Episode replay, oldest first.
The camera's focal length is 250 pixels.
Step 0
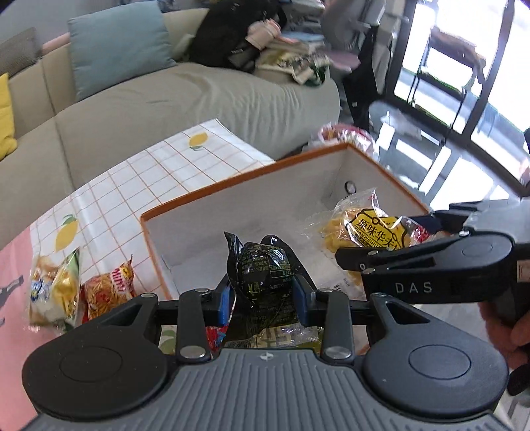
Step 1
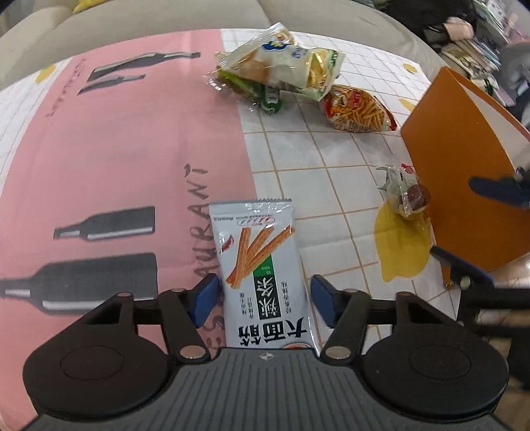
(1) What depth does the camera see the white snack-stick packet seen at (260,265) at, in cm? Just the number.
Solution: 15.5
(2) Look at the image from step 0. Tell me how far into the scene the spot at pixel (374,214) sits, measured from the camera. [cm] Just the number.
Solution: 18.3
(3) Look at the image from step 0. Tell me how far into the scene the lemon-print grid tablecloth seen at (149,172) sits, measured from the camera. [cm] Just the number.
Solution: 42.5
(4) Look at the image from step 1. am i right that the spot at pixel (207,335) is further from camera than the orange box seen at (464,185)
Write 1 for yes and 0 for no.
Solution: 0
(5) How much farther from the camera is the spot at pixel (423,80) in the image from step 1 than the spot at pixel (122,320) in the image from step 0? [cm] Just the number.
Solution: 32.2
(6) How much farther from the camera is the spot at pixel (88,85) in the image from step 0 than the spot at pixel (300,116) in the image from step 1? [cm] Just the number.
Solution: 40.6
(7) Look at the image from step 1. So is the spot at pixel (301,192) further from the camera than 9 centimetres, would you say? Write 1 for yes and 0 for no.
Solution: 1
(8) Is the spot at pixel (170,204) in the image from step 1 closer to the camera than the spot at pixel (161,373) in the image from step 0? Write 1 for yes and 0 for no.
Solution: 0
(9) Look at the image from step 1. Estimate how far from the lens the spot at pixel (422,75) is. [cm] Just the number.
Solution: 41.3
